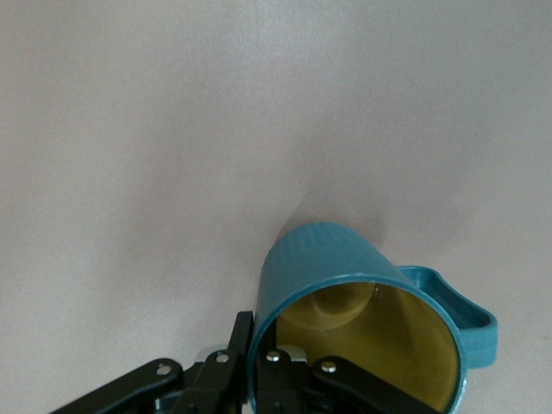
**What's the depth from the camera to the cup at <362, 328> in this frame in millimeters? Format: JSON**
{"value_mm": 204}

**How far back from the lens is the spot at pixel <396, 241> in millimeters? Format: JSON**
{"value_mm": 218}

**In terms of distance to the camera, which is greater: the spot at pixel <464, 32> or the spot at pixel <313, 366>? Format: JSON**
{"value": "spot at pixel <464, 32>"}

